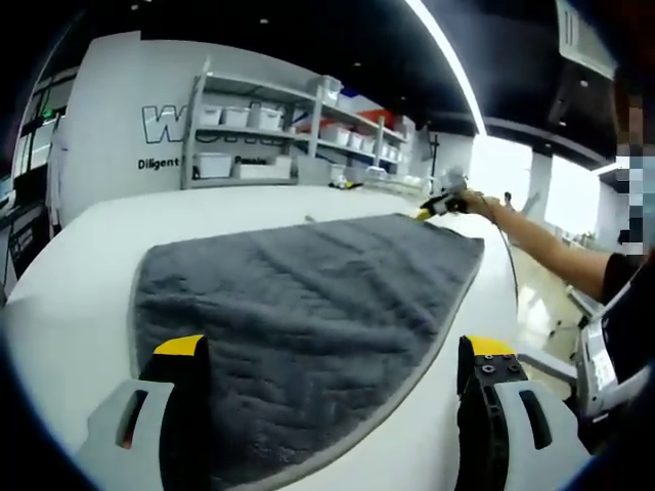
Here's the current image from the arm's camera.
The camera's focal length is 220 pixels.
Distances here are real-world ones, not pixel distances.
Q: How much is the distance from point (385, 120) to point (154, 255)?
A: 210.7 inches
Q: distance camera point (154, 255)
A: 8.7 inches
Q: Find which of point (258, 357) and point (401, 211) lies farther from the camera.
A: Point (401, 211)
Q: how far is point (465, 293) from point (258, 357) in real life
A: 10.1 inches
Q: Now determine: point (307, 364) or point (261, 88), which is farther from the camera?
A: Point (261, 88)
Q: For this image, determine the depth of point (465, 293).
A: 9.7 inches
